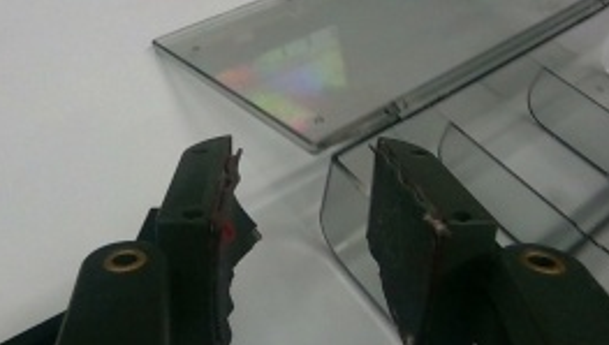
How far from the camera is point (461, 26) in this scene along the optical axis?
0.910ft

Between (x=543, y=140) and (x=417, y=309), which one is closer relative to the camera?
(x=417, y=309)

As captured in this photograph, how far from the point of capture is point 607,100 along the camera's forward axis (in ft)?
0.816

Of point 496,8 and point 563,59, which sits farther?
point 496,8

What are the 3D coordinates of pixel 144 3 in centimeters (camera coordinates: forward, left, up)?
(26.1, 8.6, 9.1)

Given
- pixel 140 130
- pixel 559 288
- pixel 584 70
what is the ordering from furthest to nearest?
1. pixel 584 70
2. pixel 140 130
3. pixel 559 288

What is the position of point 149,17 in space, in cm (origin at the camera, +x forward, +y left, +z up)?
(25.5, 8.1, 8.1)

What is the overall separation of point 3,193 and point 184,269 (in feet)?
0.480

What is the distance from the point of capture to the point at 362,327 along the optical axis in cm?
16.9

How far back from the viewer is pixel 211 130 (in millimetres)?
213

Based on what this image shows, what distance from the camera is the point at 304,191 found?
7.86 inches

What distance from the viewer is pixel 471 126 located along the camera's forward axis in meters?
0.225

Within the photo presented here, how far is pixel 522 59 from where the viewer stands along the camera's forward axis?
21.1 cm

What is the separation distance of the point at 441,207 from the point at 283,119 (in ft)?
0.492

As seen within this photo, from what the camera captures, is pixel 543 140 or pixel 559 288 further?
pixel 543 140

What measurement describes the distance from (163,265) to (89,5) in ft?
0.765

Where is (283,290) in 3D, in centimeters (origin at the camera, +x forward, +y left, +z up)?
(17.3, 0.8, -4.0)

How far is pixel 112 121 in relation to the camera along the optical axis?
0.686 feet

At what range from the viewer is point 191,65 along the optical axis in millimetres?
225

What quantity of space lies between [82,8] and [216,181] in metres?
0.219

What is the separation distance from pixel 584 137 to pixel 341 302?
0.138 meters

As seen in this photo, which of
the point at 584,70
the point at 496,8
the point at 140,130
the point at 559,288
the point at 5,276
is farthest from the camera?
the point at 496,8

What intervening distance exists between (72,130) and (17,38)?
7.2 cm
